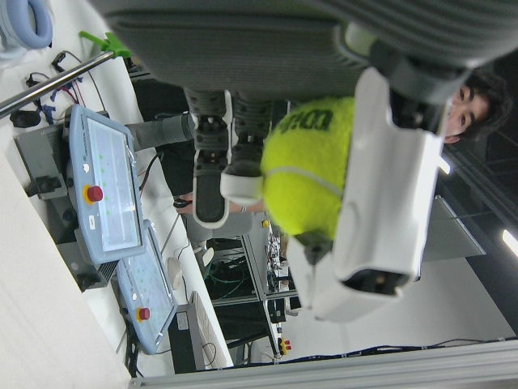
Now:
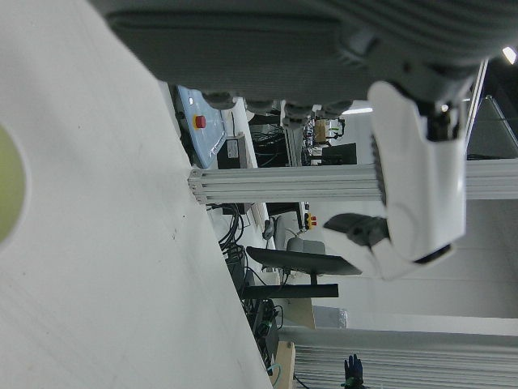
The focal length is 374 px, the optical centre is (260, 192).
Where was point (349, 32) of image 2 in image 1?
on the gripper
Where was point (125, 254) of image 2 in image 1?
out of view
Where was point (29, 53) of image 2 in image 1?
out of view
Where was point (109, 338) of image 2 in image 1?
out of view
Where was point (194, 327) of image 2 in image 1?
out of view
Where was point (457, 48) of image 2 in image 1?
on the gripper
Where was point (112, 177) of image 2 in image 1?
out of view
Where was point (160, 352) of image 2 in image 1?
out of view
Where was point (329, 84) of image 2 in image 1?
on the gripper
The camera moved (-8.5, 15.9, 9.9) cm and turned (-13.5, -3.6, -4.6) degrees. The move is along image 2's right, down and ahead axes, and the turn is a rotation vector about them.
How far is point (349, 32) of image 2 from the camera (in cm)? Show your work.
Same point in image 1: it moves with the camera, so can't triangulate
Depth ~ 8.6 cm
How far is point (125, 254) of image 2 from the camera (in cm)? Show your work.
Same point in image 1: out of view, so can't triangulate
Depth ~ 52.1 cm
